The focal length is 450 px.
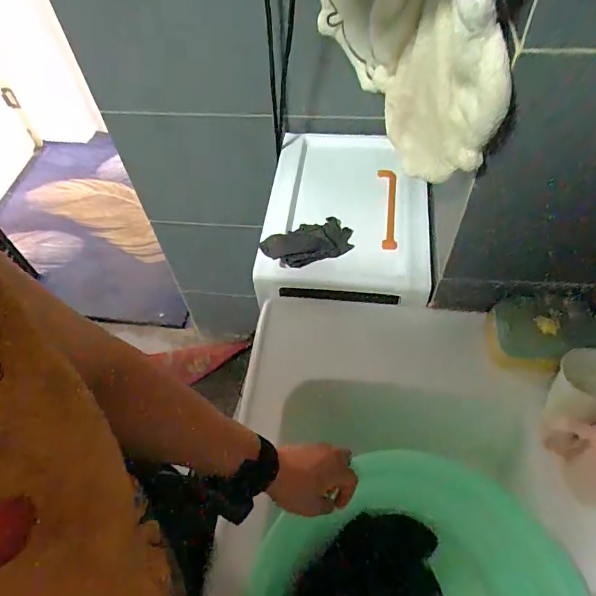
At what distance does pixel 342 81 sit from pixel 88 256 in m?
1.269

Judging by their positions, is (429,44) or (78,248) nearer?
(429,44)

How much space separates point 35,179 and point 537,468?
2.481 meters

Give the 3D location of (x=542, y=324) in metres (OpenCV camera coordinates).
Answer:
(0.331, 0.035, 0.604)

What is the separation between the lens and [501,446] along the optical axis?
564 millimetres

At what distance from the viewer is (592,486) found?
1.685ft

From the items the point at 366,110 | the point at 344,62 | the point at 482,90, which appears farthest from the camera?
the point at 366,110

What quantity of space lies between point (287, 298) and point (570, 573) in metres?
0.485

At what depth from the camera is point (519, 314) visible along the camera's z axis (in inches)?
24.17

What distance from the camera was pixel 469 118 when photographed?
16.45 inches

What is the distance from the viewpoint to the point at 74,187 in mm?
1939

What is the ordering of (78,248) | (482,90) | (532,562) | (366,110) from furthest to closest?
(78,248) > (366,110) > (532,562) > (482,90)

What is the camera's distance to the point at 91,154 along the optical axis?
2007mm

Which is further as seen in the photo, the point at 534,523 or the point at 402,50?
the point at 534,523

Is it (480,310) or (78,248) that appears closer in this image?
(480,310)

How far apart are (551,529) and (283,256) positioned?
19.25 inches

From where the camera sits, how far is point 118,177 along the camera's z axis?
200.4 centimetres

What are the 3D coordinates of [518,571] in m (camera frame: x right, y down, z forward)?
(0.271, 0.338, 0.549)

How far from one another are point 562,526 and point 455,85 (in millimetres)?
514

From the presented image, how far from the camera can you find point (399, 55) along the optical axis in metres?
0.484

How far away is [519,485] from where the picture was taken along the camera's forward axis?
21.96 inches

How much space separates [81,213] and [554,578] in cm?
181.8

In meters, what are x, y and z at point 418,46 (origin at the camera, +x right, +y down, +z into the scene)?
(0.118, -0.244, 0.434)
